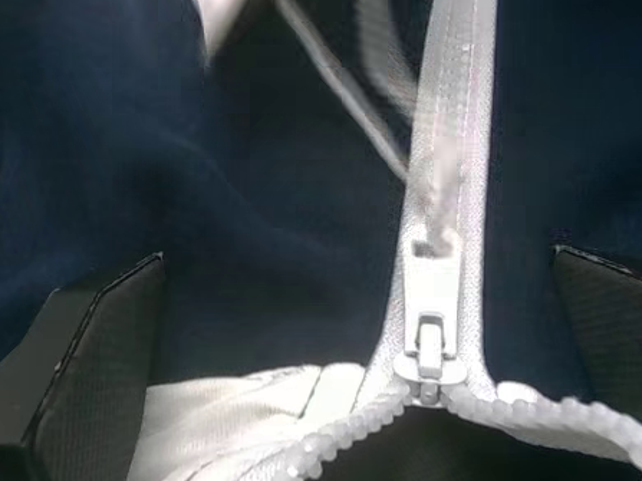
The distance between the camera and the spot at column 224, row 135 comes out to eleven centimetres.
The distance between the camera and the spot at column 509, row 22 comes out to twelve centimetres.
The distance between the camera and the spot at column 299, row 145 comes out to eleven centimetres.
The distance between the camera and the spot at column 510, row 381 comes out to nine centimetres.
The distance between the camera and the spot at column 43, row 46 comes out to eleven centimetres.
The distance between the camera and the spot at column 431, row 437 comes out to eight centimetres.
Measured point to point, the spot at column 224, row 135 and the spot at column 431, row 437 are seven centimetres apart.
